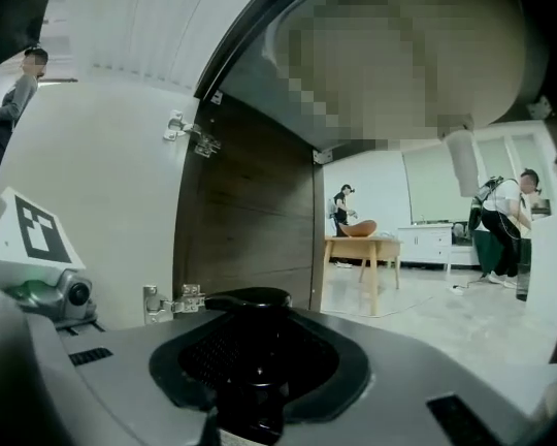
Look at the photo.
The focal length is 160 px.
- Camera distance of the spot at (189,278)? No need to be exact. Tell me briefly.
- 23 cm, roughly.
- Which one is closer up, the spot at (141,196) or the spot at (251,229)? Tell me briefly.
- Looks like the spot at (141,196).
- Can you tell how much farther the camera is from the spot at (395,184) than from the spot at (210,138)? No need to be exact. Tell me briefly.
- Depth difference is 286 cm.
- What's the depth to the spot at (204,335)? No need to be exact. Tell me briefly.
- About 6 cm from the camera.
